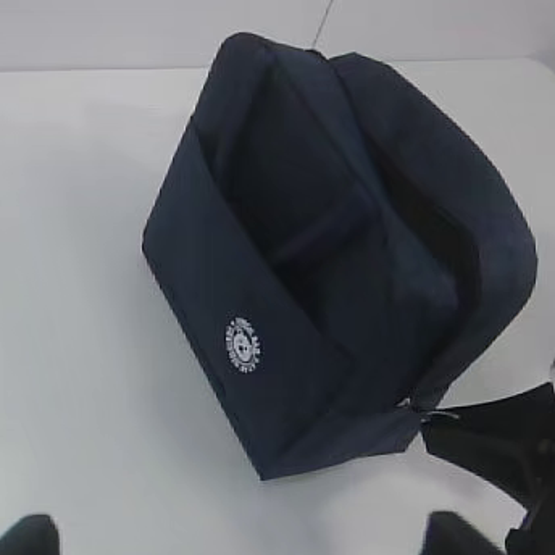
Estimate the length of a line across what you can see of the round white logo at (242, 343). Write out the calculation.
Physical size ~ 3.4 cm
Edge pixels: (234, 319), (251, 371)
Size in the image = sqrt((251 - 234)**2 + (371 - 319)**2) = 55 px
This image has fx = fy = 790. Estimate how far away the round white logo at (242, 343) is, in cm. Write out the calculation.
Distance from the camera = focal length * physical size / size in the image = 790 * 3.4 / 55 = 48.8 cm
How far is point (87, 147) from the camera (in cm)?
64.0
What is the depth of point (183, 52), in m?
0.727
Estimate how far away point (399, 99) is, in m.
0.445
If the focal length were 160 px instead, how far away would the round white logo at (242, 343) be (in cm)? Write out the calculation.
Distance from the camera = focal length * physical size / size in the image = 160 * 3.4 / 55 = 9.9 cm
